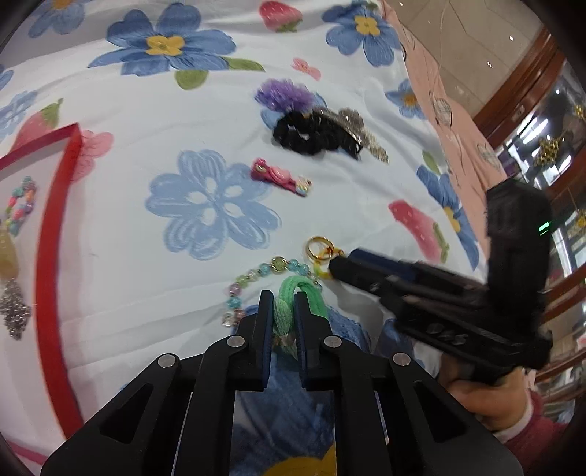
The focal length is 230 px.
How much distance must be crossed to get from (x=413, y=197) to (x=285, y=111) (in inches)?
8.86

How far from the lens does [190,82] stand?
234 millimetres

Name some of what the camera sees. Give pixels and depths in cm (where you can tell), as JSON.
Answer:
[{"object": "purple pompom", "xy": [282, 93], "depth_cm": 26.3}, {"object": "green cord hair tie", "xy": [283, 311]}, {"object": "red-rimmed tray", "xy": [55, 238]}, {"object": "pastel bead bracelet", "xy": [253, 278]}, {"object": "gold ring", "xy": [319, 247]}, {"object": "black scrunchie", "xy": [304, 134], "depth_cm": 23.5}]

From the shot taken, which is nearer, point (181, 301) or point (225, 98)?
point (181, 301)

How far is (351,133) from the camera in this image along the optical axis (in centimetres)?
26.3

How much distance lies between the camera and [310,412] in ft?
0.324

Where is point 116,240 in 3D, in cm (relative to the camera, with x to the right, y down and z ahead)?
(-11.7, 0.0, 12.8)

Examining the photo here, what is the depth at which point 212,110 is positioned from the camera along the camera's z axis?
224 mm

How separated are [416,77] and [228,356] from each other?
102.5 cm

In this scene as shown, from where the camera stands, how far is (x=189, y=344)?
0.372ft

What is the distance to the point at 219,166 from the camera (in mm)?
191

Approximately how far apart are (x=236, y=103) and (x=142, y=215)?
0.193m

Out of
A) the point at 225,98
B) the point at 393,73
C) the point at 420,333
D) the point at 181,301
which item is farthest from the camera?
the point at 393,73

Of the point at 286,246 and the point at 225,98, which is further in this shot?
the point at 225,98

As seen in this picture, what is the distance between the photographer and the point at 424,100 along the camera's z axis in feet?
2.053

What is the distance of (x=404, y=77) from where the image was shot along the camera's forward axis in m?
0.408

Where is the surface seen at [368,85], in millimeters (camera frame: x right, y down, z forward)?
(220, -397, 444)

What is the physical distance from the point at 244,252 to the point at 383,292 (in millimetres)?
98
